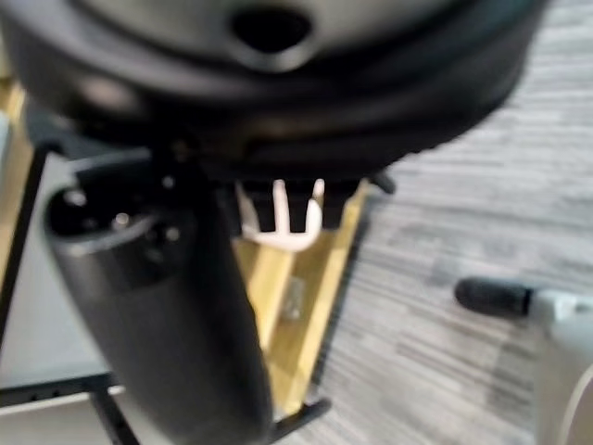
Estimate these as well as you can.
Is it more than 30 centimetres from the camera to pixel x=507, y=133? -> yes
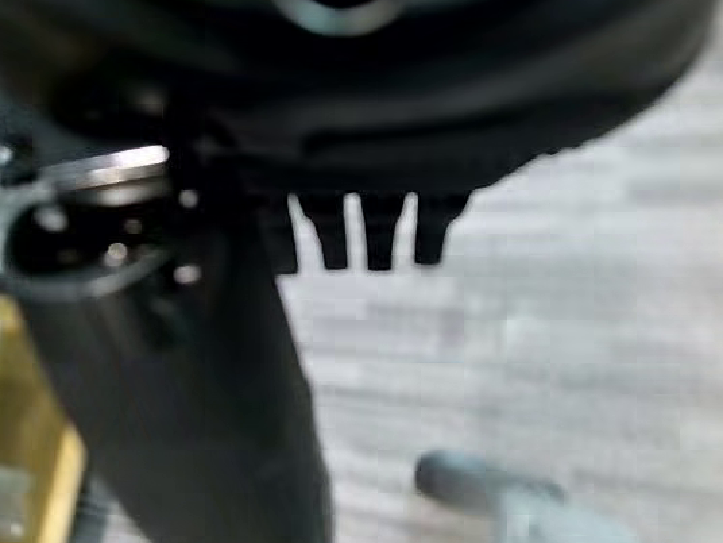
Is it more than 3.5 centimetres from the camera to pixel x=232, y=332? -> yes
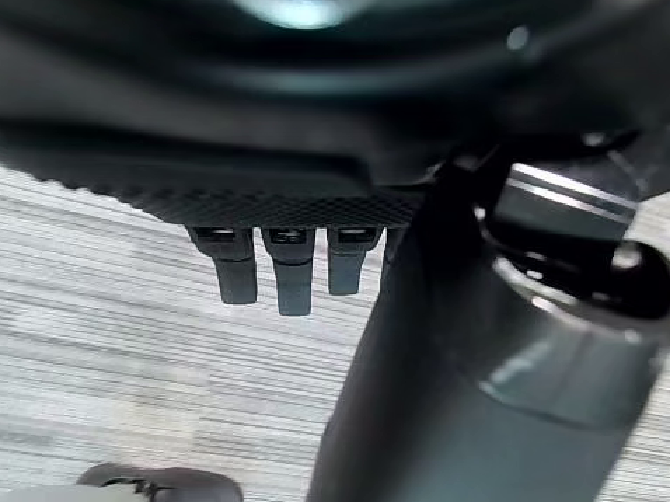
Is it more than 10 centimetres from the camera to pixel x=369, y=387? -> no
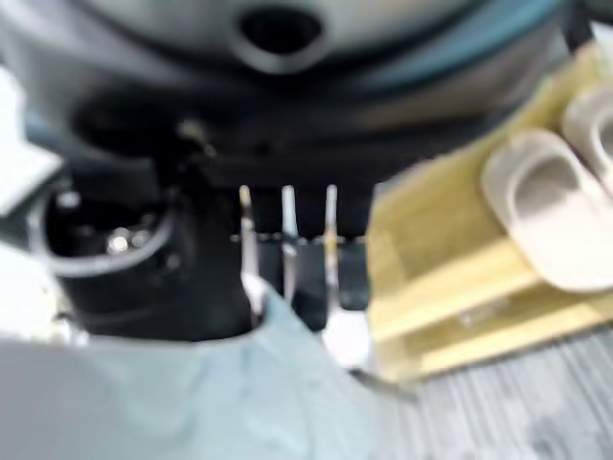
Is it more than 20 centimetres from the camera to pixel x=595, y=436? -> yes
